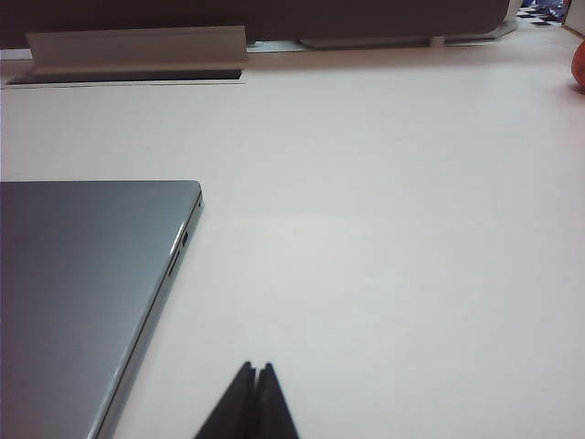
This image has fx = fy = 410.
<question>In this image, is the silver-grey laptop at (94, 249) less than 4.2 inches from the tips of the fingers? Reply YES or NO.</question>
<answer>NO</answer>
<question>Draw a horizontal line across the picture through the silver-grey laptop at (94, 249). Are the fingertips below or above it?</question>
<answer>below</answer>
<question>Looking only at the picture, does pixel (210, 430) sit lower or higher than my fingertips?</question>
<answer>lower</answer>
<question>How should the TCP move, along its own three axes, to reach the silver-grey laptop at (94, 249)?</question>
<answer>left by 5.2 inches, down by 3.3 inches, forward by 6.6 inches</answer>
